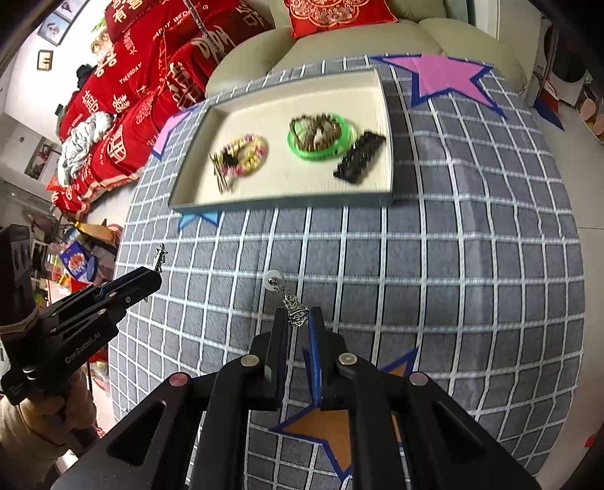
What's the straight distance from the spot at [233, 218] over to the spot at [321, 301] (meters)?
Around 0.151 m, point to point.
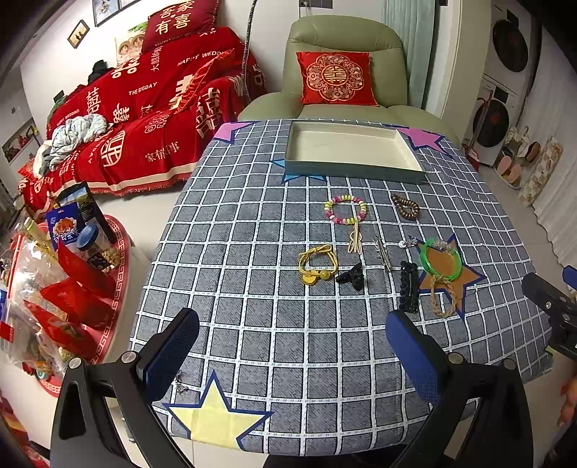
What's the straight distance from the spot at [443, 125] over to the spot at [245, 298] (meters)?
Around 1.076 m, point to point.
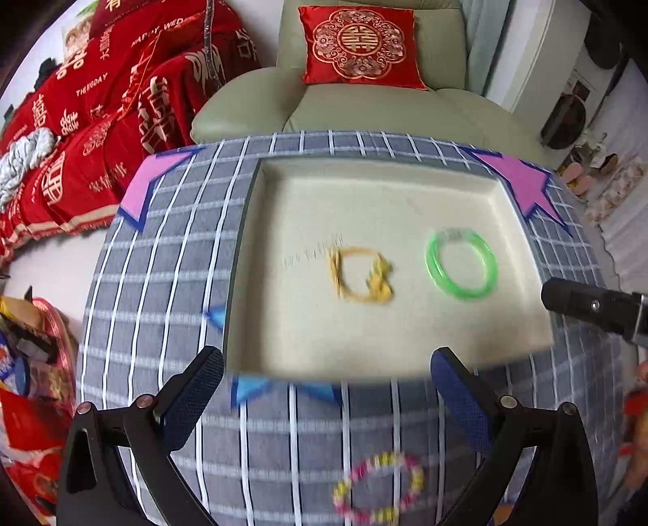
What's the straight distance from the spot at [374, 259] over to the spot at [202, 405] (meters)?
Around 0.179 m, point to point.
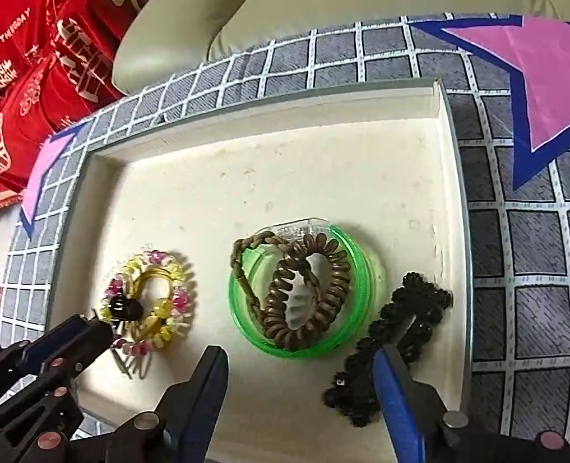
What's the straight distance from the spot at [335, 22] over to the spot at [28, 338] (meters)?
Around 0.536 m, point to point.
